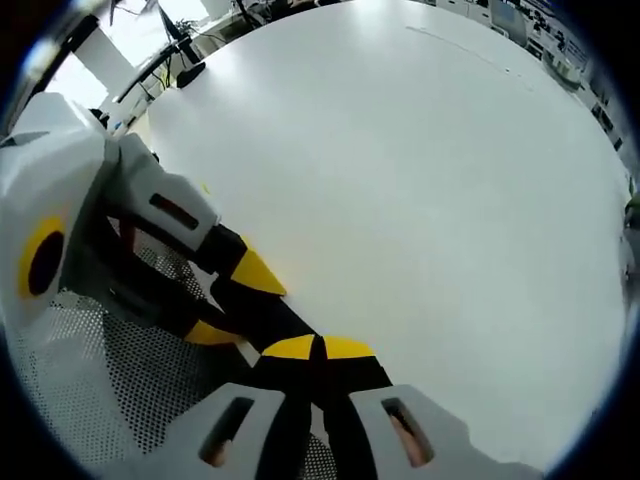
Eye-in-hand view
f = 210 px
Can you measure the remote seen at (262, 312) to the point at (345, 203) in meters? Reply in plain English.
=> Straight-line distance, the remote seen at (262, 312) to the point at (345, 203): 0.101 m.
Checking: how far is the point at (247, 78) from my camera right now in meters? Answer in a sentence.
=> The z-distance from the camera to the point at (247, 78) is 0.258 m.
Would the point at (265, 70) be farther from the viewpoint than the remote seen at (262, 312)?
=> yes
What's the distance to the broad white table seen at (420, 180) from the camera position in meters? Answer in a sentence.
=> Judging by eye, the broad white table seen at (420, 180) is 0.152 m from the camera.
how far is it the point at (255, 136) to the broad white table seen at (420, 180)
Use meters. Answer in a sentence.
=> The distance separating the point at (255, 136) and the broad white table seen at (420, 180) is roughly 0.172 m.
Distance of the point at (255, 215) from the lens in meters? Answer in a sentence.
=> The distance from the camera to the point at (255, 215) is 0.173 m.
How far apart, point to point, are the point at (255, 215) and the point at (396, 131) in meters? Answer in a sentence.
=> The vector from the point at (255, 215) to the point at (396, 131) has a length of 0.150 m.
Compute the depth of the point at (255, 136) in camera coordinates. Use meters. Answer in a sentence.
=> In camera coordinates, the point at (255, 136) has a depth of 0.203 m.
